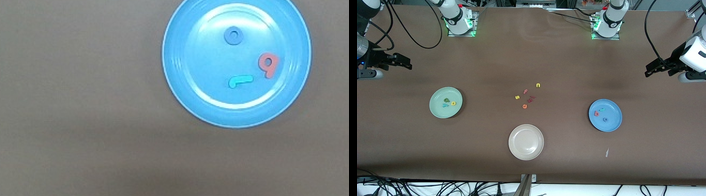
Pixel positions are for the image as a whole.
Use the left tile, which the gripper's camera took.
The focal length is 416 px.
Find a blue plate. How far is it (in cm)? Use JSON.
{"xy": [196, 84], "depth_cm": 57.3}
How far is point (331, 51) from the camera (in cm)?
57.9
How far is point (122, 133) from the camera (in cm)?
58.5
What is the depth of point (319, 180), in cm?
60.1
